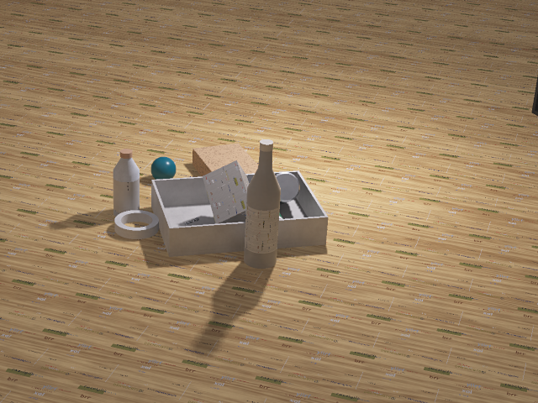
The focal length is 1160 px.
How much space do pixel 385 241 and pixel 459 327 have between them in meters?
0.392

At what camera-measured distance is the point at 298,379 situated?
2277 millimetres

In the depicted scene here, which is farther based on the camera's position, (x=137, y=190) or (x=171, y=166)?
(x=171, y=166)

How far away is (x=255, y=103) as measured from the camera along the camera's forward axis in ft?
11.698

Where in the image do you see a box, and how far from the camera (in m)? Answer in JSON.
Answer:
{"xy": [227, 193], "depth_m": 2.756}

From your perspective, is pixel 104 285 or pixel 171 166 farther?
pixel 171 166

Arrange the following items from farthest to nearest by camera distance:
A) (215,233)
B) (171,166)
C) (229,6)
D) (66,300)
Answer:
(229,6)
(171,166)
(215,233)
(66,300)

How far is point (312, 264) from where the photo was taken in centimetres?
268.6

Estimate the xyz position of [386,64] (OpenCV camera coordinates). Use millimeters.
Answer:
(400, -468, 3950)

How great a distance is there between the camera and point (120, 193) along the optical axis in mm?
2812

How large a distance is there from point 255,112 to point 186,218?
0.735 meters

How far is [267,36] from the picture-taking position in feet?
13.616

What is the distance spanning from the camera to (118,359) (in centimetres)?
230.4

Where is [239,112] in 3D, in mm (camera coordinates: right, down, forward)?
(-87, -267, 3492)

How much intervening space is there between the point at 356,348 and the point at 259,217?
0.399 m

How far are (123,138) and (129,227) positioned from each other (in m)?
0.588

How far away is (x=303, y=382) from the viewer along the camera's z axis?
2.267 meters

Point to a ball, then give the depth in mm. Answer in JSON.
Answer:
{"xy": [163, 168], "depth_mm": 2997}

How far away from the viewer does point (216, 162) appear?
3046mm
